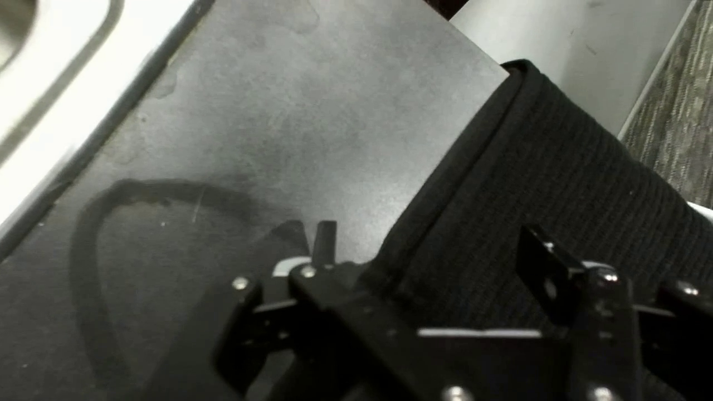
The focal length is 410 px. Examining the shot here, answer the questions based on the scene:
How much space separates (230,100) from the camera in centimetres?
18.4

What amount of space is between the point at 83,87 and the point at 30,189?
0.150 feet

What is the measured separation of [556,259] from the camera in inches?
5.39

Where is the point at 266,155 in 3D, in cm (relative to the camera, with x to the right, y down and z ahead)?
(-4.1, -2.0, 18.6)

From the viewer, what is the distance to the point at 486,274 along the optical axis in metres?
0.20

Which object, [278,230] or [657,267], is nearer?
[278,230]

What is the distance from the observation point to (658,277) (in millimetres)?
220

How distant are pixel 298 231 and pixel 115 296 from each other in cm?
7.9

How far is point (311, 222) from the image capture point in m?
0.19

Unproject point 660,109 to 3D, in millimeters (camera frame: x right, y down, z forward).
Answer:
(1079, -324, 1452)

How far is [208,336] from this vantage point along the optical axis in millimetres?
91

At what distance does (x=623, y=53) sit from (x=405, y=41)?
5.179 ft

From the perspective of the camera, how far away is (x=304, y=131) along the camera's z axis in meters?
0.19

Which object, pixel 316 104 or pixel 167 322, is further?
pixel 316 104

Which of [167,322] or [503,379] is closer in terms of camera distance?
[503,379]

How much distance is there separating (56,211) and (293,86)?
0.11 metres

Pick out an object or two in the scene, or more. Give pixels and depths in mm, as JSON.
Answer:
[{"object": "cloth", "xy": [557, 167], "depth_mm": 211}]

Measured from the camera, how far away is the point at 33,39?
16.6 cm
